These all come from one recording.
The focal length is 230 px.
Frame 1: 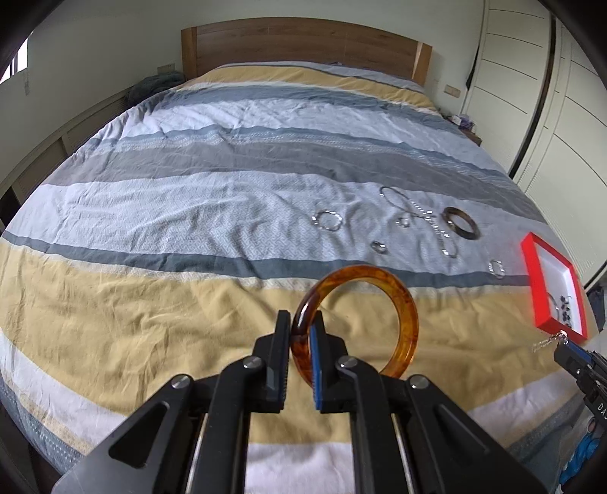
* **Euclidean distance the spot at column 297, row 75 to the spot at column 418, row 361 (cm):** 137.9
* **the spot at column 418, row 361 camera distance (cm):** 19.1
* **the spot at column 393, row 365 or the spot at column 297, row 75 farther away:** spot at column 297, row 75
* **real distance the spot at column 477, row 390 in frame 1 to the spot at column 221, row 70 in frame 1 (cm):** 166.1
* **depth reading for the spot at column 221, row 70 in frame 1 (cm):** 101.2
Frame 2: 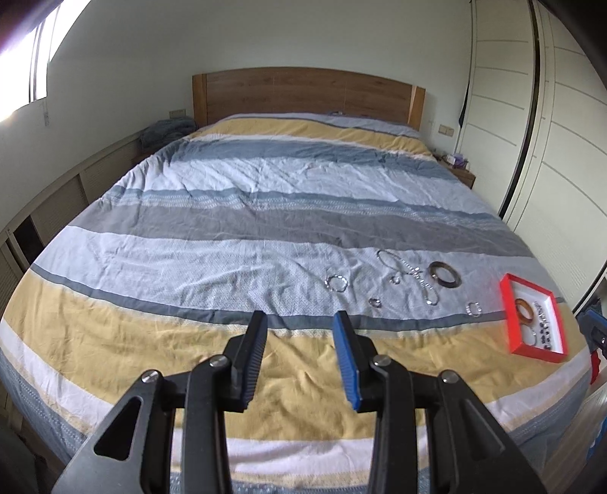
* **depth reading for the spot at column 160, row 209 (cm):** 57.7
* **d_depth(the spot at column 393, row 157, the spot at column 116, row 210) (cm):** 56.0
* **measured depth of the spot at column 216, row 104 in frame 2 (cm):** 147.5
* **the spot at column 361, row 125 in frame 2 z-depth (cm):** 135.0
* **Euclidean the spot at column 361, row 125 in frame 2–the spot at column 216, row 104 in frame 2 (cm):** 112.3
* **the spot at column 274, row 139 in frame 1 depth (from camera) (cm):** 47.0
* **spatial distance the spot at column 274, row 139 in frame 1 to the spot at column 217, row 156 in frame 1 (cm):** 13.6
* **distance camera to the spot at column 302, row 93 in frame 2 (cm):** 144.3
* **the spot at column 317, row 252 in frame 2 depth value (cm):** 46.6
